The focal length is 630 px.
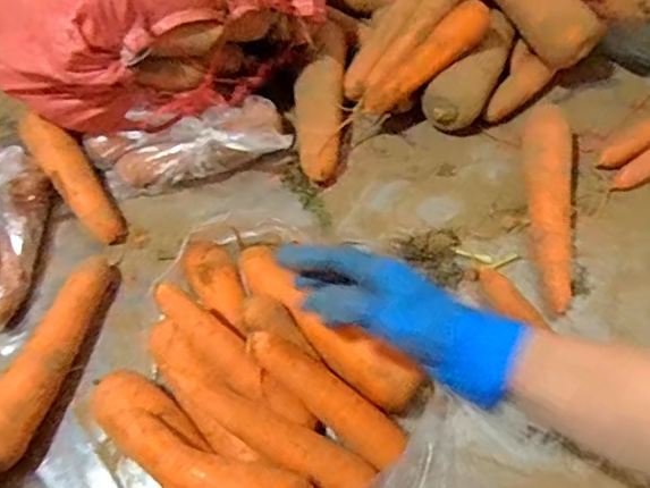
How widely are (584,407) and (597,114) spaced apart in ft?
1.472

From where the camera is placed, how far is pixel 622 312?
58.5 cm

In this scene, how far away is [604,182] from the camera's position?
2.179ft

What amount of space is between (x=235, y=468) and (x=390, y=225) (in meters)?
0.299

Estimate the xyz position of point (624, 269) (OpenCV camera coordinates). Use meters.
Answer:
(0.290, 0.025, 0.613)

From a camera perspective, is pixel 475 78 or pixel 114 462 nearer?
pixel 114 462

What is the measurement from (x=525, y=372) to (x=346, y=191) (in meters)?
0.332

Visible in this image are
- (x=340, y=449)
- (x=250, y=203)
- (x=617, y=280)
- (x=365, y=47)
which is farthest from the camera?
(x=365, y=47)

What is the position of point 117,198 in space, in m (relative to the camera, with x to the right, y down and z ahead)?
(-0.219, -0.048, 0.669)

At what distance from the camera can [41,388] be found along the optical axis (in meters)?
0.523

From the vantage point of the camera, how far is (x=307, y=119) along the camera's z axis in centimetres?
67.3

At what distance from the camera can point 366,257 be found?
434mm

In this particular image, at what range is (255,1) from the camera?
1.960 feet

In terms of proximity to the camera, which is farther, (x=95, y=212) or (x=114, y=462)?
(x=95, y=212)

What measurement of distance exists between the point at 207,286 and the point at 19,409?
0.583 ft

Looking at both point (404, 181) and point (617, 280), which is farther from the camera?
point (404, 181)

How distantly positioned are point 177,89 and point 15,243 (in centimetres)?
21.2

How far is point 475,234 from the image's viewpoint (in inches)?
25.07

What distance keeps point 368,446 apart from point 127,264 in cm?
29.3

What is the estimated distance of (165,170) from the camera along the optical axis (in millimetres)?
646

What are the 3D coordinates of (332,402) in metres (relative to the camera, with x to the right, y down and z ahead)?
(0.006, 0.122, 0.487)

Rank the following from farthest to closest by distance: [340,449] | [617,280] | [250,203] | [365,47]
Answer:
[365,47] > [250,203] > [617,280] > [340,449]

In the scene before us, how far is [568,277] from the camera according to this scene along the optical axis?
23.32 inches
